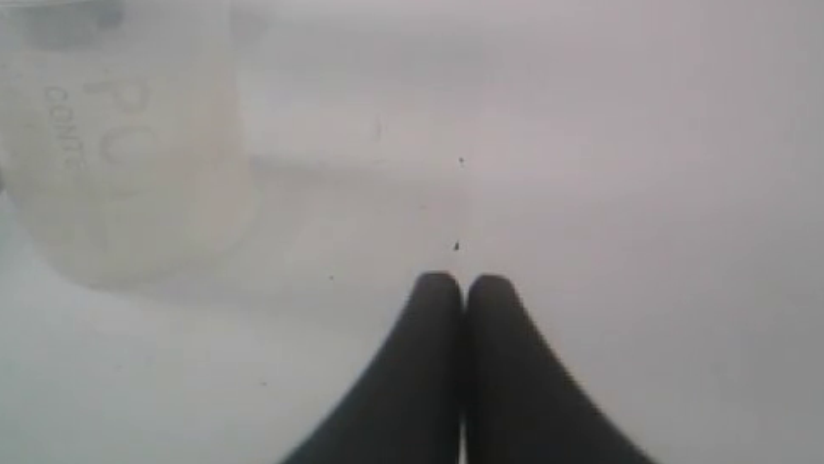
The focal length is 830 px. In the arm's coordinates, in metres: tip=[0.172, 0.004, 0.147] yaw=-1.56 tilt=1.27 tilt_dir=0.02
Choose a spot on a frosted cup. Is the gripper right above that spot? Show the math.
Frosted cup: at (101, 89)
Spot straight below the gripper: below the picture
Gap right in the picture ≈ -0.110 m
Gap up in the picture ≈ 0.143 m
Picture right, in the arm's axes = (cos(yaw), sin(yaw)) = (cos(-1.56), sin(-1.56)) = (0.011, -1.000)
Picture up, in the arm's axes = (-sin(yaw), cos(yaw)) = (1.000, 0.011)
Move = gap right · picture right + gap up · picture up = -0.110 · (0.011, -1.000) + 0.143 · (1.000, 0.011) = (0.142, 0.112) m
New position = tip + move = (0.172, 0.004) + (0.142, 0.112) = (0.314, 0.116) m
Distance to move = √(0.142² + 0.112²) = 0.181 m
Lined up (within 0.02 m)? 0.181 ≥ 0.02, so no
